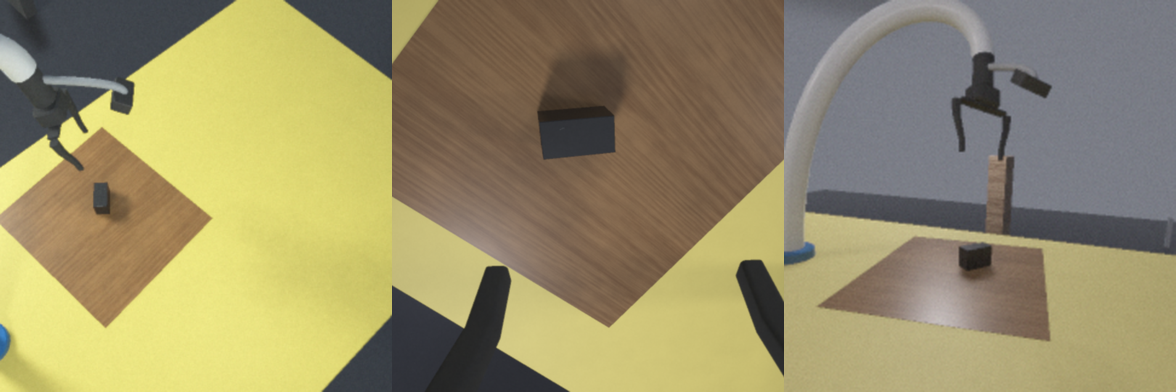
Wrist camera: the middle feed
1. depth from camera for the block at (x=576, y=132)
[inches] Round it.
approx. 12 inches
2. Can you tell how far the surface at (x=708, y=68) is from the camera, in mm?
approx. 345 millimetres
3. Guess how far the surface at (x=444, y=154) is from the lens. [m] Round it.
approx. 0.34 metres
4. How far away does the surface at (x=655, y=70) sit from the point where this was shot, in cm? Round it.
approx. 34 centimetres
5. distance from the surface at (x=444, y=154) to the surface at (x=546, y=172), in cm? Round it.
approx. 9 centimetres
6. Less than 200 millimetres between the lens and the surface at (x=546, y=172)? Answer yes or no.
no
